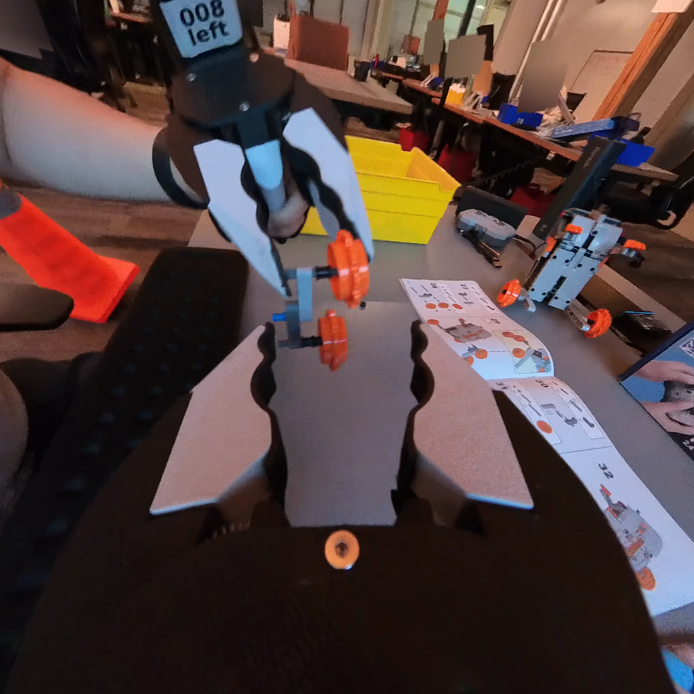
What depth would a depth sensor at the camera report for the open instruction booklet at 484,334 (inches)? 13.1
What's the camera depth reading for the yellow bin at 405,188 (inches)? 16.6
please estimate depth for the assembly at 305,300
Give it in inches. 6.1
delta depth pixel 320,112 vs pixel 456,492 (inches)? 4.3
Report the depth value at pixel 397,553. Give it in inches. 2.0
